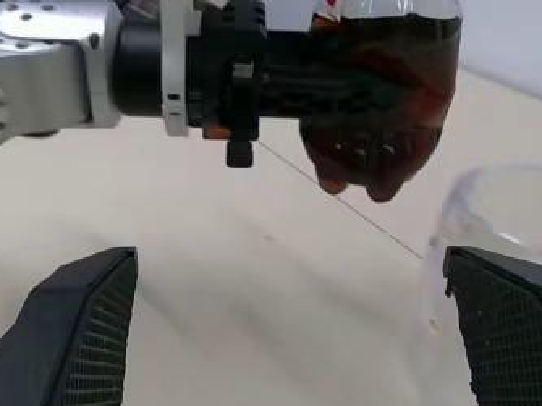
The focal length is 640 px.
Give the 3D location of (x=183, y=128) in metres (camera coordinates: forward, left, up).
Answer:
(0.295, 0.041, 0.034)

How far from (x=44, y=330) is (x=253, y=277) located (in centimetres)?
34.0

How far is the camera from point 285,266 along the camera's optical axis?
0.422 meters

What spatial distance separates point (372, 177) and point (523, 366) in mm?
242

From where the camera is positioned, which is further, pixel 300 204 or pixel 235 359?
pixel 300 204

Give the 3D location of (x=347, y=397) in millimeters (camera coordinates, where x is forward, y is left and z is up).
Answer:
(327, -38, -99)

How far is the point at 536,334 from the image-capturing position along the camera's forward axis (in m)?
0.078

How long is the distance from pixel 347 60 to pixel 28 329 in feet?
0.773

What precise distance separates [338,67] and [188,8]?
2.81 inches

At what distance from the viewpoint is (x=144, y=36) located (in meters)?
0.281

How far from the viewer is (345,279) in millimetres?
415

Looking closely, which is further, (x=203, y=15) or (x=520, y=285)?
(x=203, y=15)

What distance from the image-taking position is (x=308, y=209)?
48.9 centimetres

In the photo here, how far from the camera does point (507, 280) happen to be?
8.7 centimetres

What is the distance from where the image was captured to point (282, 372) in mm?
338

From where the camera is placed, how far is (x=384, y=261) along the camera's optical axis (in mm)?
438
